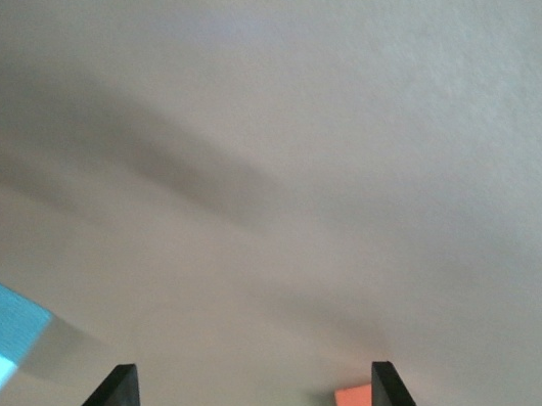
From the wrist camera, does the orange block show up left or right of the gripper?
Right.
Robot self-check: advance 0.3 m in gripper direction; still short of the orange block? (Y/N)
N.
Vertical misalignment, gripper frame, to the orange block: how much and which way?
0.122 m down.
